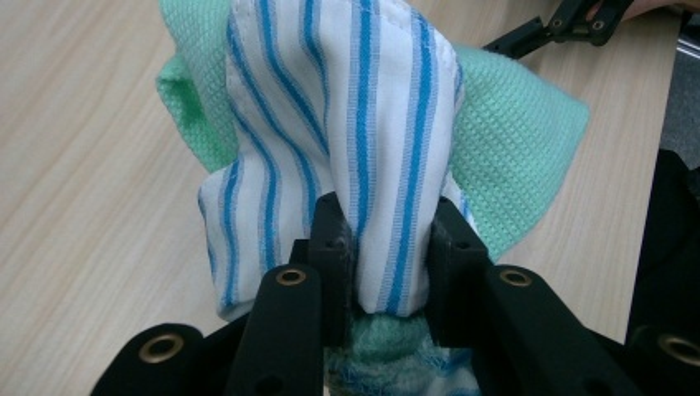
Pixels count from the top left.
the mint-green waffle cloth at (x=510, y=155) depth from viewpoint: 11 centimetres
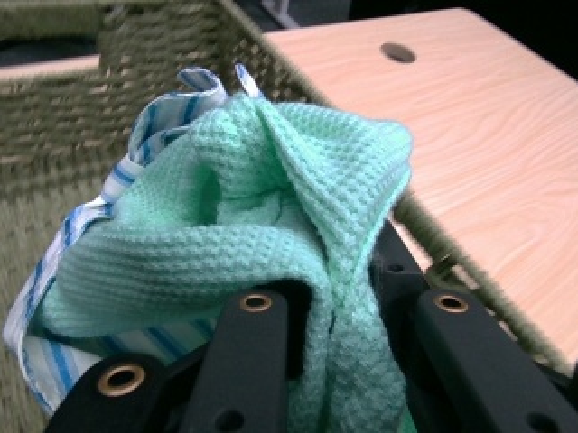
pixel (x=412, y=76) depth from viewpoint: 49 centimetres
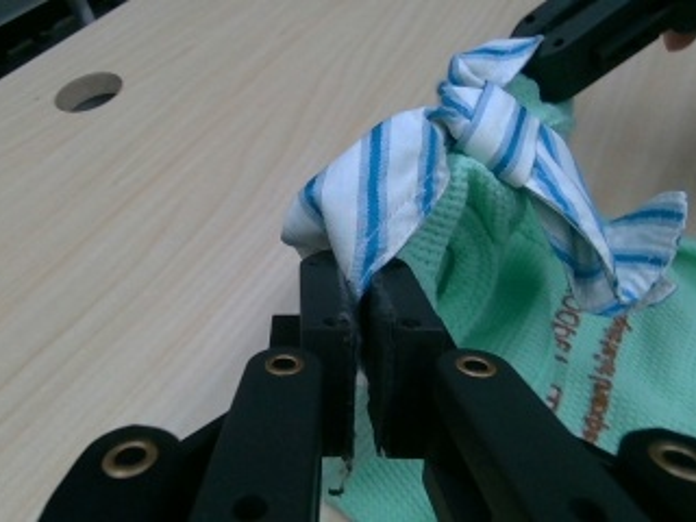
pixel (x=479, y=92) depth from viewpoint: 11 centimetres
